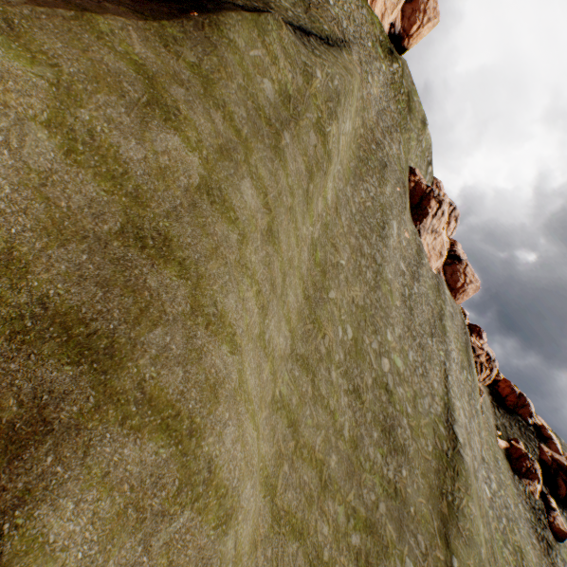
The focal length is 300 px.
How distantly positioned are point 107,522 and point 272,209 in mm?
12541

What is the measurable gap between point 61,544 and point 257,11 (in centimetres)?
2412

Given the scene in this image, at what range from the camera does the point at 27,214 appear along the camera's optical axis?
730 cm

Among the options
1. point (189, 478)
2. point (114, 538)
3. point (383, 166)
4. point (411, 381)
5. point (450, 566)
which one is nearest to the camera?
point (114, 538)

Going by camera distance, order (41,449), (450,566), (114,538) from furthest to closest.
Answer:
(450,566) → (114,538) → (41,449)

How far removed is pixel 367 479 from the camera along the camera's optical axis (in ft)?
64.4

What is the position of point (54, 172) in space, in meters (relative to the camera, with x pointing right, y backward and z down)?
(-5.81, -7.82, -2.84)

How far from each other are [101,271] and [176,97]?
7.24 metres

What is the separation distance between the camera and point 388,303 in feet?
99.7

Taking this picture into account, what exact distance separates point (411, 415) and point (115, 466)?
2585 cm

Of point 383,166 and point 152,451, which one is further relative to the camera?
point 383,166

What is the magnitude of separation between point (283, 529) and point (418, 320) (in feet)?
93.8

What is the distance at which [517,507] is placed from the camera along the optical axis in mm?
41382

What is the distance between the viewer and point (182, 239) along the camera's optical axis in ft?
32.5

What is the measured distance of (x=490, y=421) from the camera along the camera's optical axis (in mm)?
49461

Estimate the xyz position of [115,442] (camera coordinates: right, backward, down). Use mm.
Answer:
(-3809, -7088, 3603)

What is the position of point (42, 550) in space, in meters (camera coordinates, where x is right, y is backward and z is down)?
(-4.38, -5.76, 4.85)

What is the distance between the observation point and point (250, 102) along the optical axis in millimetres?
15081

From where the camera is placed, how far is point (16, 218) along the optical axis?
7133 mm

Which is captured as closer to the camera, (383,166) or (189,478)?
(189,478)

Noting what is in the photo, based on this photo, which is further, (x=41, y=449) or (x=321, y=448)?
(x=321, y=448)

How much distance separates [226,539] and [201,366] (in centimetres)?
519

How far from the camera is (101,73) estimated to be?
9096 mm
